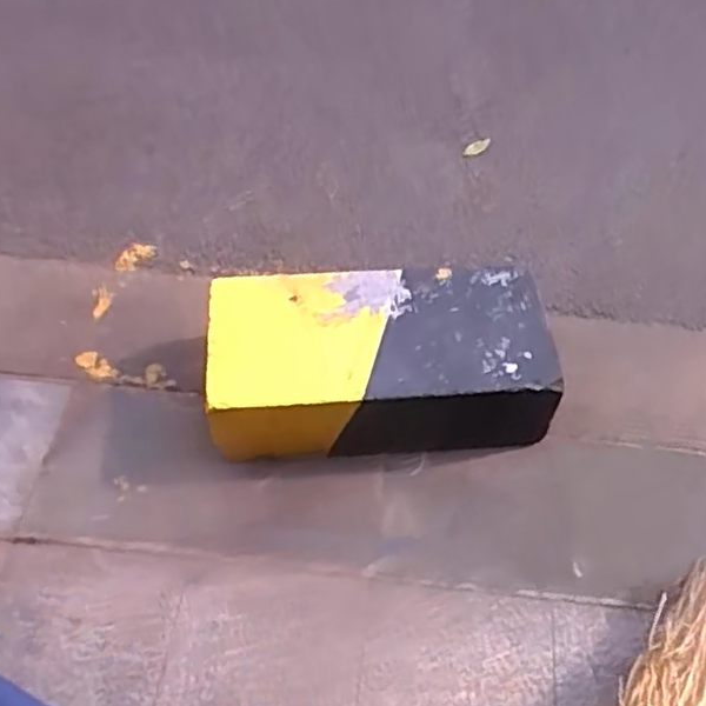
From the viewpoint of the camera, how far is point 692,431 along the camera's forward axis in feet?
4.726

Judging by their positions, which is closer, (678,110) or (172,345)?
(172,345)

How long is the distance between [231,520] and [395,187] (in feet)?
2.915

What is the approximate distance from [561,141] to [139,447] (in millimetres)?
1218

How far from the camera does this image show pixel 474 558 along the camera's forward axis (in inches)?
50.07

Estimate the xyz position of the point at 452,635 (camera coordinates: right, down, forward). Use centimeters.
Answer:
(15.6, 44.2, 119.6)

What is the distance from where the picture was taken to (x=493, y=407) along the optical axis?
4.239 ft

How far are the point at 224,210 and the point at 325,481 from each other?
760 millimetres

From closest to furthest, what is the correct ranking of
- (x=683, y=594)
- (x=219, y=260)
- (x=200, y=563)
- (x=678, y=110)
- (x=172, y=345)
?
1. (x=683, y=594)
2. (x=200, y=563)
3. (x=172, y=345)
4. (x=219, y=260)
5. (x=678, y=110)

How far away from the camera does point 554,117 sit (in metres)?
1.903

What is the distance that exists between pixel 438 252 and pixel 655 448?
657 mm

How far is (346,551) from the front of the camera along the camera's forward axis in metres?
1.304

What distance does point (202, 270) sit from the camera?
5.527 ft

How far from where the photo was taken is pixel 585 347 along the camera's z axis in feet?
4.994

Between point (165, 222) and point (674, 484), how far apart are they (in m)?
1.237

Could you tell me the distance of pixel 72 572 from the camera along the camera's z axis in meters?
1.265

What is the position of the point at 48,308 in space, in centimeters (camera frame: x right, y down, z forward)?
(-60.7, -8.8, 156.7)

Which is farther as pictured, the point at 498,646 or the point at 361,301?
the point at 361,301

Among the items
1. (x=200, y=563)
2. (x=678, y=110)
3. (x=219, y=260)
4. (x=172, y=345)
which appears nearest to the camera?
(x=200, y=563)

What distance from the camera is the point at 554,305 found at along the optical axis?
5.382 ft

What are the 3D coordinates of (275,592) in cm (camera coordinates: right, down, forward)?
(-12.5, 39.1, 126.0)

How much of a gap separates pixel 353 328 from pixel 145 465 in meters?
0.439

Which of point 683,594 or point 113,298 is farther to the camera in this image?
point 113,298
